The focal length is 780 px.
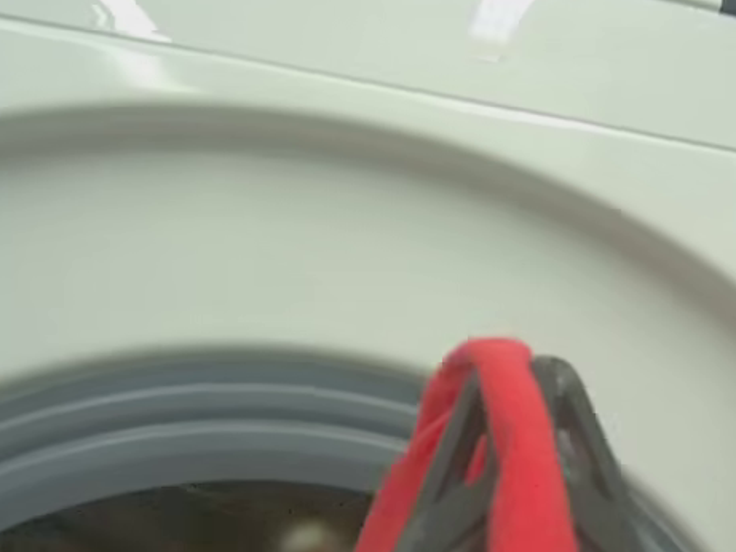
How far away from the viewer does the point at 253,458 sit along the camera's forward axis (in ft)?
0.643

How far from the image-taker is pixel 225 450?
19.6 cm

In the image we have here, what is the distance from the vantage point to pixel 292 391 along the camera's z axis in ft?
0.642

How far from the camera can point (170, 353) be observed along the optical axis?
7.89 inches
